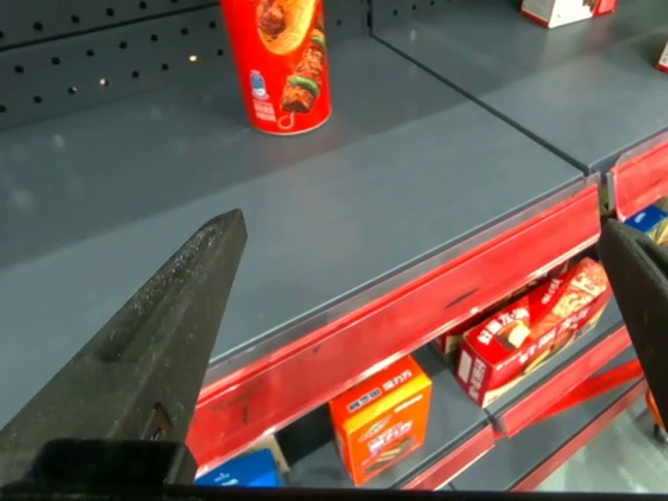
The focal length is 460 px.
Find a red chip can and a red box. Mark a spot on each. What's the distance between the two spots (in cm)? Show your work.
Red chip can: pixel (276, 27), depth: about 28.9 cm
Red box: pixel (522, 334), depth: about 60.4 cm
Difference in the image plane: about 35.3 cm
Depth difference = 60.4 - 28.9 = 31.5 cm
Total distance = sqrt(difference in the image plane^2 + depth difference^2) = sqrt(35.3^2 + 31.5^2) = 47.3 cm
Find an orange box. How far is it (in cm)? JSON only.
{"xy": [380, 411], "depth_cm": 47.0}
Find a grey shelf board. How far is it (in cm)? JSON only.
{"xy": [77, 194], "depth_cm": 30.8}
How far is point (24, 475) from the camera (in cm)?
6.4
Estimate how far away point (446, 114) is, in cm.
37.1
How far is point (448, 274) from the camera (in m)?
0.271
